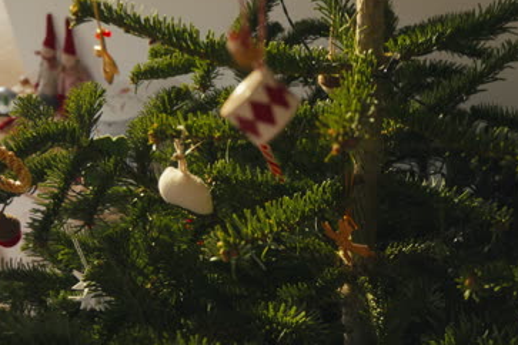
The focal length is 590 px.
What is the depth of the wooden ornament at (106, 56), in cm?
50.8
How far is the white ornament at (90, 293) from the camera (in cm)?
46.7
